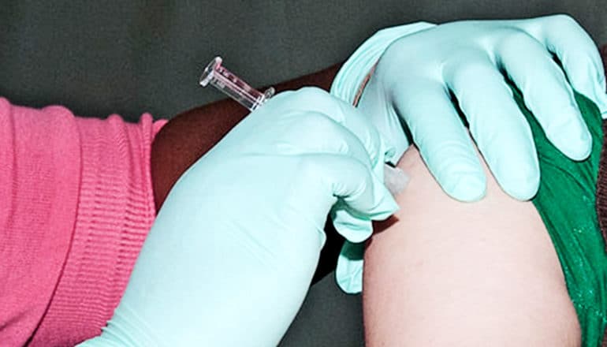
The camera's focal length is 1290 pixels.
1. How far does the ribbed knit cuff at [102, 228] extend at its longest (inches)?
4.7 in
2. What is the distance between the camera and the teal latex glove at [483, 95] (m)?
0.567 m
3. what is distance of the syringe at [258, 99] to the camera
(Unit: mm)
598 mm
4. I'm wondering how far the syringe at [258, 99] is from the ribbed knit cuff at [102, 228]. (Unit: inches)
4.1 in
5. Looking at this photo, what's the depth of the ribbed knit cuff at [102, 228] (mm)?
630 mm
